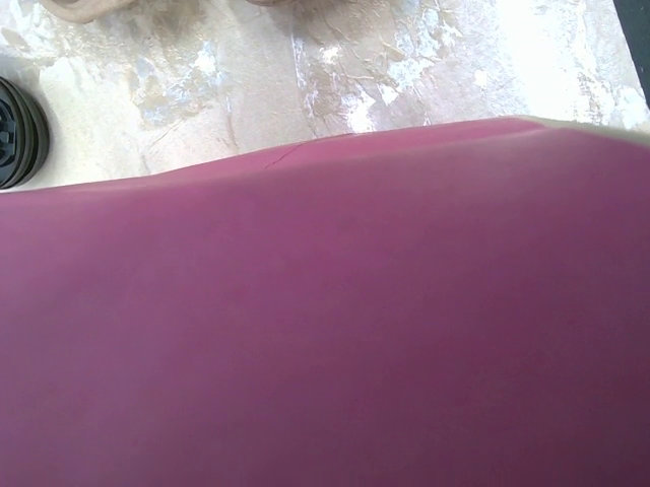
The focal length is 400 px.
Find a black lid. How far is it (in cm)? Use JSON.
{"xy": [23, 122], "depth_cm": 30.2}
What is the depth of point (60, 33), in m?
0.30
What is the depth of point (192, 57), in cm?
27.5
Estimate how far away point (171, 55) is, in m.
0.28
